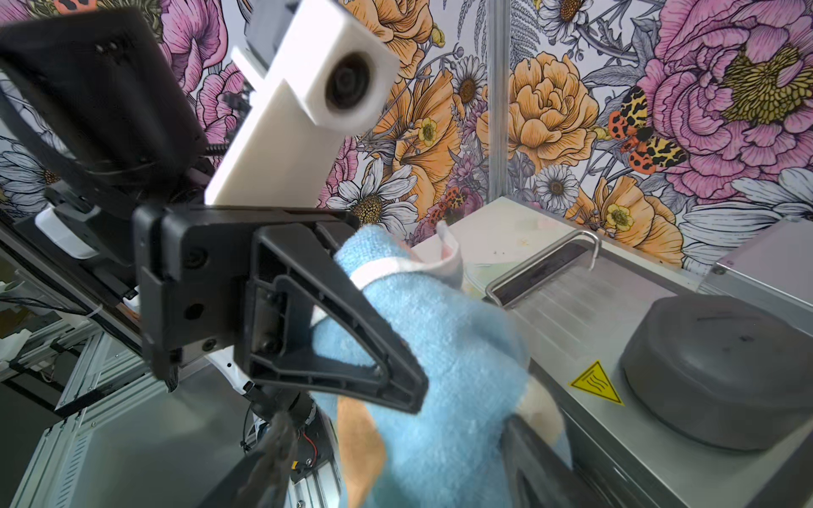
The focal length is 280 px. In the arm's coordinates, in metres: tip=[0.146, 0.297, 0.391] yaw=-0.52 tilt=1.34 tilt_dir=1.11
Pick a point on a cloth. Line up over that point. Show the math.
Cloth: pixel (424, 459)
Going straight down, the gripper lands at: (404, 434)
Error right in the picture ≈ 0.006 m
Error up in the picture ≈ -0.007 m
Picture right, in the arm's axes = (cos(yaw), sin(yaw)) = (cos(-0.52), sin(-0.52)) = (0.868, -0.497)
Picture up, in the arm's axes = (-sin(yaw), cos(yaw)) = (0.497, 0.868)
Move = error right × picture right + error up × picture up = 0.006 × (0.868, -0.497) + (-0.007) × (0.497, 0.868) = (0.002, -0.009) m
Goal = tip + move = (0.146, 0.297) + (0.002, -0.009) = (0.148, 0.288) m
Length of the move = √(0.002² + (-0.009)²) = 0.009 m
Already lined up (within 0.02 m)? 0.009 < 0.02, so yes
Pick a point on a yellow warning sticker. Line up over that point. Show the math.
Yellow warning sticker: pixel (594, 383)
Going straight down, the gripper lands at: (404, 434)
Error right in the picture ≈ 0.115 m
Error up in the picture ≈ 0.066 m
Picture right, in the arm's axes = (cos(yaw), sin(yaw)) = (cos(-0.52), sin(-0.52)) = (0.868, -0.497)
Picture up, in the arm's axes = (-sin(yaw), cos(yaw)) = (0.497, 0.868)
Move = error right × picture right + error up × picture up = 0.115 × (0.868, -0.497) + 0.066 × (0.497, 0.868) = (0.133, 0.000) m
Goal = tip + move = (0.146, 0.297) + (0.133, 0.000) = (0.279, 0.297) m
Length of the move = √(0.133² + 0.000²) = 0.133 m
Already lined up (within 0.02 m)? 0.133 ≥ 0.02, so no
